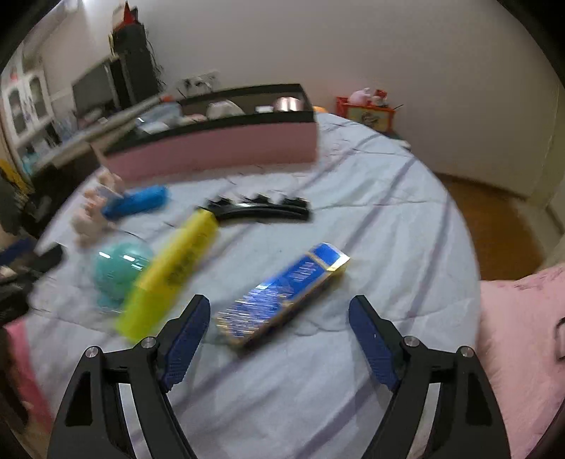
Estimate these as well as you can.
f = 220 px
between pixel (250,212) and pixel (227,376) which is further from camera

pixel (250,212)

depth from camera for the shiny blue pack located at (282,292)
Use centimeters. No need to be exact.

11

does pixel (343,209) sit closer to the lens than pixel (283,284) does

nope

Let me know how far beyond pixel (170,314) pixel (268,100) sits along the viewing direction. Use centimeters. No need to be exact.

24

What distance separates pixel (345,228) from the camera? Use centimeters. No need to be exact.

15

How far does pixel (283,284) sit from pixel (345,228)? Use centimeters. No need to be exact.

7

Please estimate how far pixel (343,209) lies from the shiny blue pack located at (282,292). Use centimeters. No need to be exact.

9

